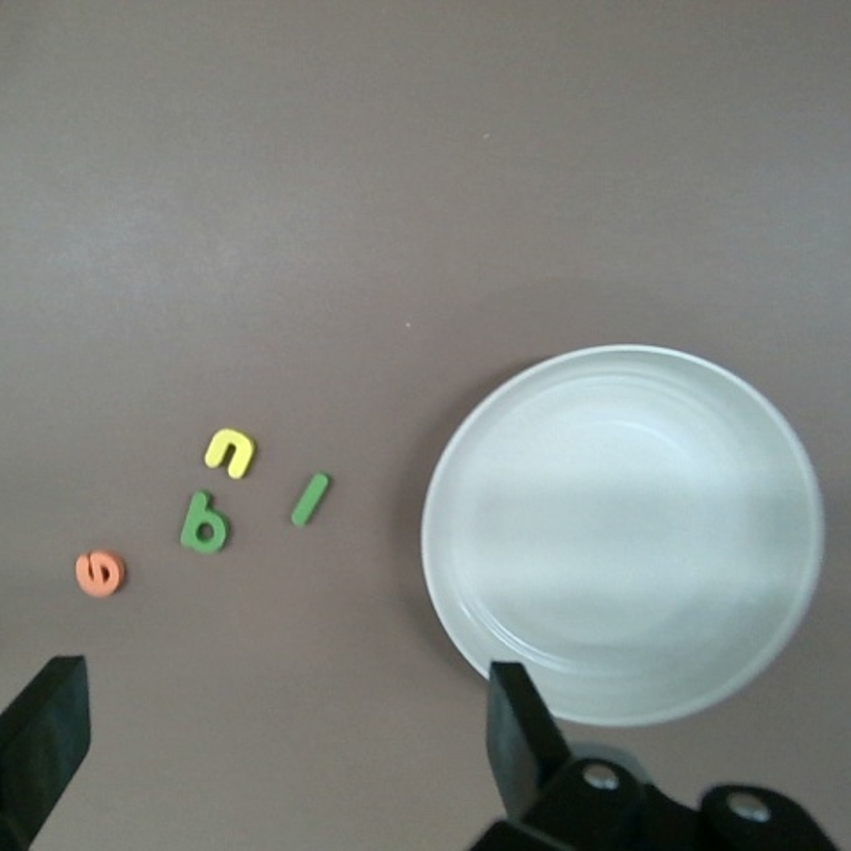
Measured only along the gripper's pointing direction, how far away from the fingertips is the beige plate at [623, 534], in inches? About 8.0 in, forward only.
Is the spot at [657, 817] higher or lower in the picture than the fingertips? The spot at [657, 817] is lower in the picture.
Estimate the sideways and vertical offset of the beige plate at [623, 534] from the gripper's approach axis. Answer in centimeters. It's 16.6 cm to the right and 2.1 cm down in the gripper's frame.
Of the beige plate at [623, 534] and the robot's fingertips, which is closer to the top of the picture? The beige plate at [623, 534] is nearer the top of the picture than the robot's fingertips.
